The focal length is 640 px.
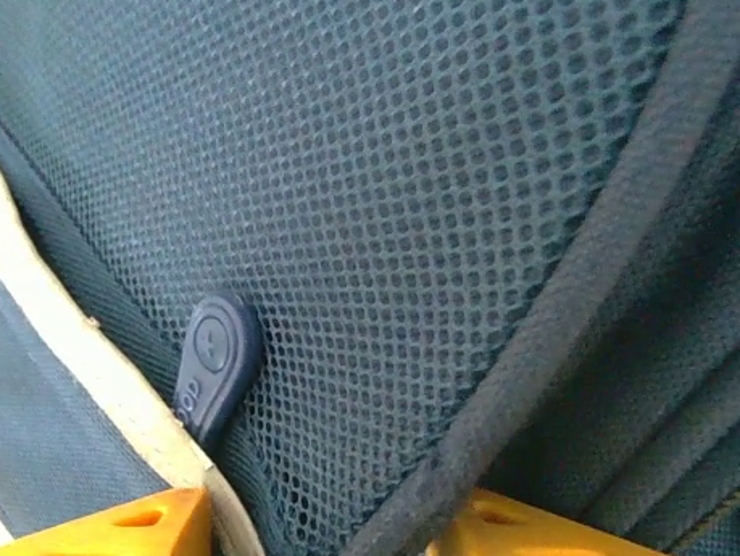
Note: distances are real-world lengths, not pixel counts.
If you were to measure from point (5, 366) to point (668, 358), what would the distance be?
0.11 meters

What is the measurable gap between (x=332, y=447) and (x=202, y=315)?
0.03m

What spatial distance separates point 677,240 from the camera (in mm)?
72

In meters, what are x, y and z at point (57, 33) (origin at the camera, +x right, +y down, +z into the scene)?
(-0.050, -0.040, 0.098)

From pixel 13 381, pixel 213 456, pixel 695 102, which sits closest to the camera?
pixel 695 102

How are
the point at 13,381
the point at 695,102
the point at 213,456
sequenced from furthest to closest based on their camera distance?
the point at 13,381
the point at 213,456
the point at 695,102

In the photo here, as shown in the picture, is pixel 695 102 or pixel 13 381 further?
pixel 13 381

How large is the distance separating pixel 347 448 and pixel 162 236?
0.04m

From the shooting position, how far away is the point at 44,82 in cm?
10.4

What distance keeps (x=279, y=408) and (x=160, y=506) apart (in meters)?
0.02

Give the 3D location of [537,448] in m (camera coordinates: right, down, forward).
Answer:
(0.022, 0.023, 0.085)

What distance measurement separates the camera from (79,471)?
0.10 m

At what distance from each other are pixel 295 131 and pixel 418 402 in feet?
0.12

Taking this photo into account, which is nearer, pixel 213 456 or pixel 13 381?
pixel 213 456

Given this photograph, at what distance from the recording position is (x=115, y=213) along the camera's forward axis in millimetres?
100

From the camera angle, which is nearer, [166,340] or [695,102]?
[695,102]

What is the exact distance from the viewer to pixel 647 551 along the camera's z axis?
2.89 inches

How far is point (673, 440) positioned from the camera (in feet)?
0.25

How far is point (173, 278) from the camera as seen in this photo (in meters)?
0.09

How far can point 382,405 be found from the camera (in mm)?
73

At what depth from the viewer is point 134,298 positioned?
99 mm

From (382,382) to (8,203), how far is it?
8.4 centimetres

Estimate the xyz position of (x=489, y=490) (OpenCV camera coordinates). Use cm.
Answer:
(1.7, 3.1, 9.2)
